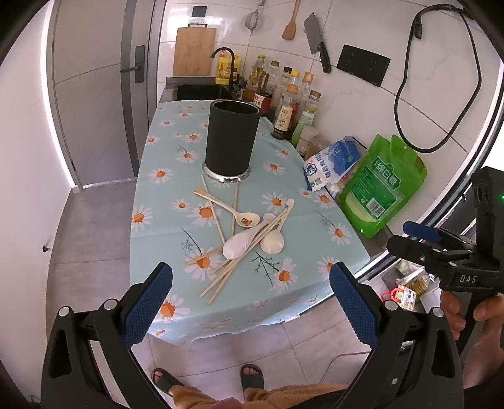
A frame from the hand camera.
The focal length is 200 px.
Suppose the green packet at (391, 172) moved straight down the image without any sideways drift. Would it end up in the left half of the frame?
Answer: No
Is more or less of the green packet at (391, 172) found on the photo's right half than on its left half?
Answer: More
